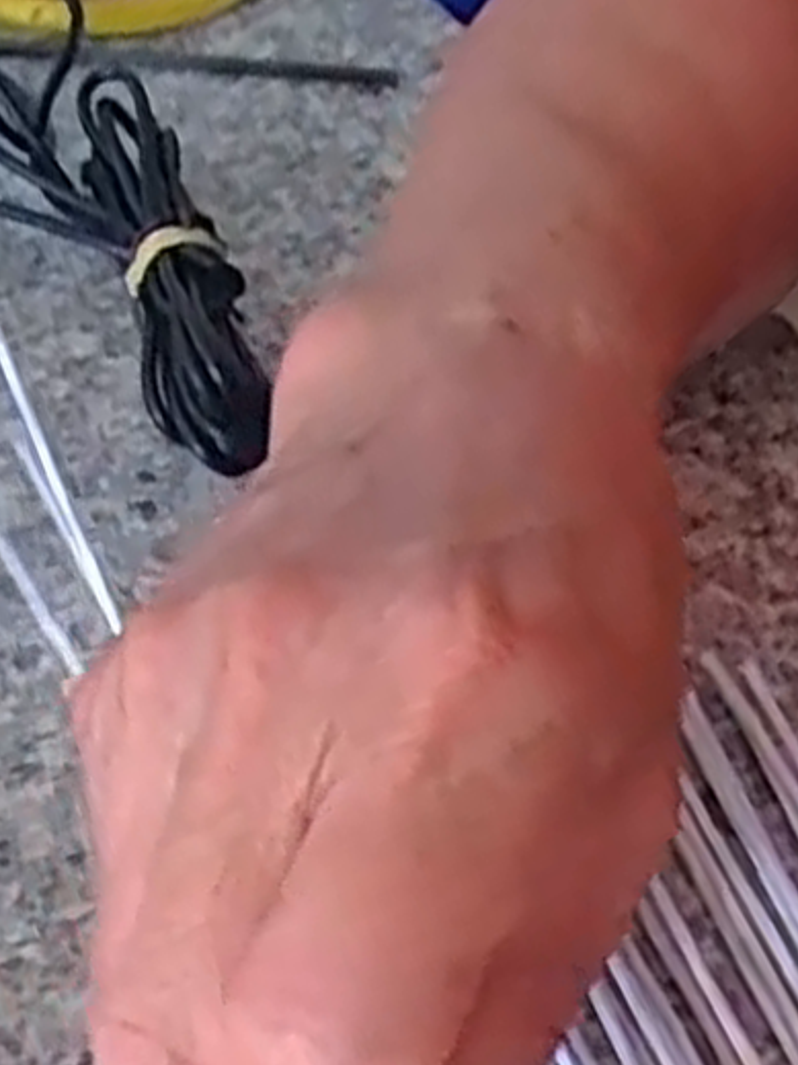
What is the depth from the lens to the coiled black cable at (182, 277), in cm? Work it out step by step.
Opposite edges: (118, 72), (233, 476)
Actual size across the line of sight ≈ 9.7 cm
Size in pixels = √((233 - 118)² + (476 - 72)²) = 420 px
Focal length ≈ 1590 px
Depth = focal length · actual size / size in pixels = 1590 · 9.7 / 420 = 36.7 cm
